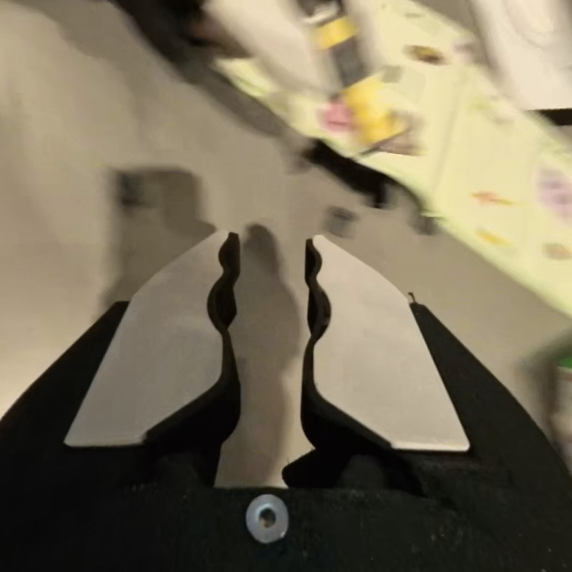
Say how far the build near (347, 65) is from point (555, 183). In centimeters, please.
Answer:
It's about 32.8 cm.
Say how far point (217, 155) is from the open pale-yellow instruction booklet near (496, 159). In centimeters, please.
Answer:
It's about 25.7 cm.
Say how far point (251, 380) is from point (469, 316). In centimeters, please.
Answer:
It's about 18.1 cm.
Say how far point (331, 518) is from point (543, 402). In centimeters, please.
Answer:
It's about 33.0 cm.
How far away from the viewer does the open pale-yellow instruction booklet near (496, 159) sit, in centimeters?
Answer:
Approximately 32.9 cm.
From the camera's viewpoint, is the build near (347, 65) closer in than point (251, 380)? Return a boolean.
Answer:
true
